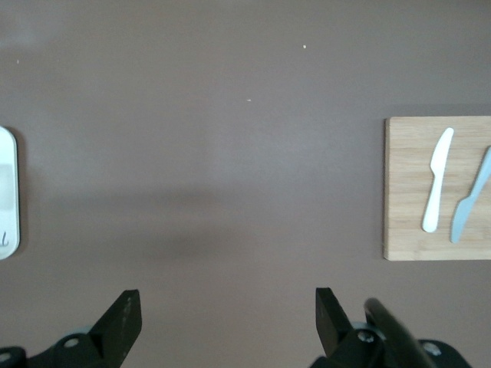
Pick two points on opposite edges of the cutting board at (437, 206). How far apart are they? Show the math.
Physical span ≈ 23.4 cm
Edge pixels: (437, 117), (437, 259)
Span in pixels = 259 - 117 = 142 px
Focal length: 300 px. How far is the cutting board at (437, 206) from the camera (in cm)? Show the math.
Depth = focal length * physical span / span in pixels = 300 * 23.4 / 142 = 49.4 cm
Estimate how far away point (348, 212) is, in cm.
49.8
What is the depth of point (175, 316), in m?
0.504
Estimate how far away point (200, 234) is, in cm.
49.8
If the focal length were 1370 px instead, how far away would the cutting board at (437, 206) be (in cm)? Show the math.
Depth = focal length * physical span / span in pixels = 1370 * 23.4 / 142 = 225.8 cm
